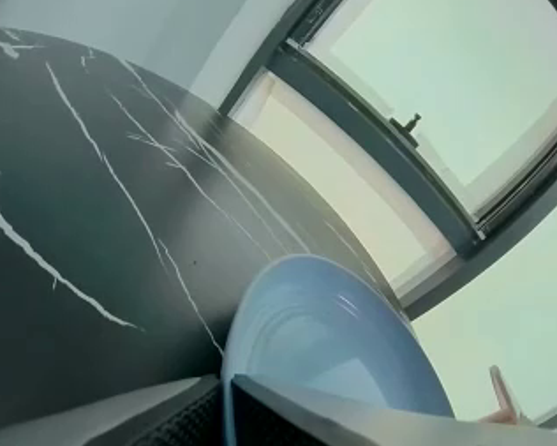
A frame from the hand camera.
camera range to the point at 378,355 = 21.6cm
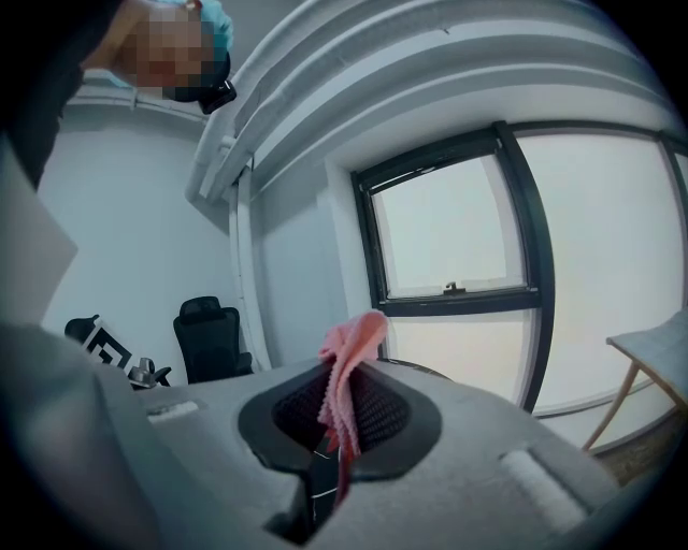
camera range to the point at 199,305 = 89.4cm
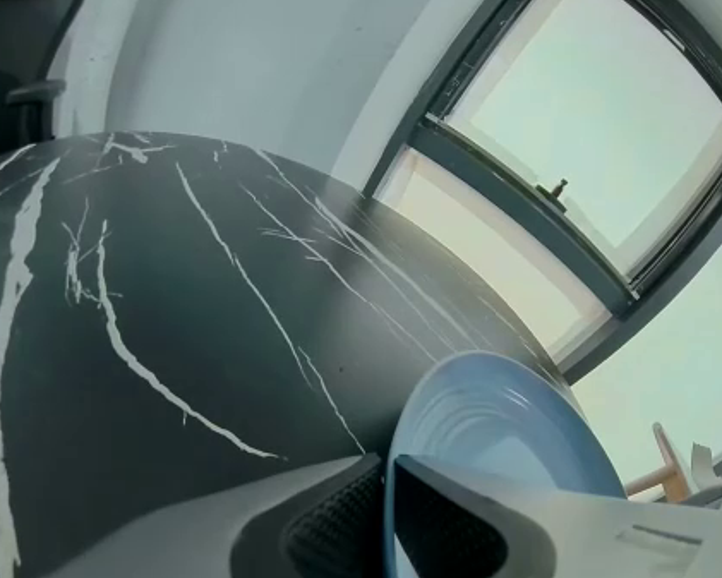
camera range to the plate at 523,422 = 16.5cm
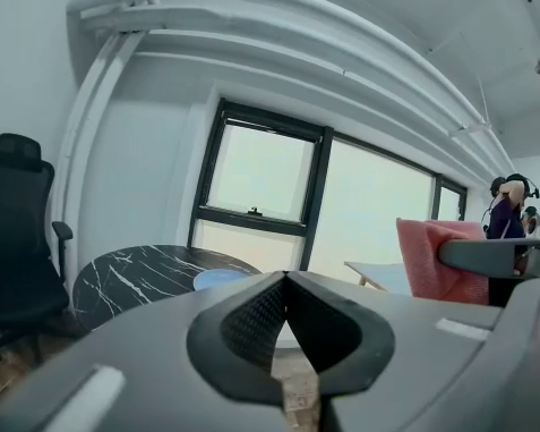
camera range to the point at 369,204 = 150.7cm
